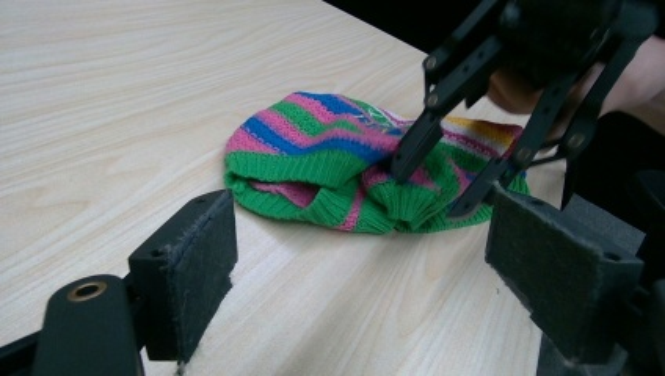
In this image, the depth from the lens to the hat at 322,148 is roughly 20.8 cm.
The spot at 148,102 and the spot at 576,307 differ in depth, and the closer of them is the spot at 576,307.
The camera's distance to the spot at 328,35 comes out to 43.3 cm.
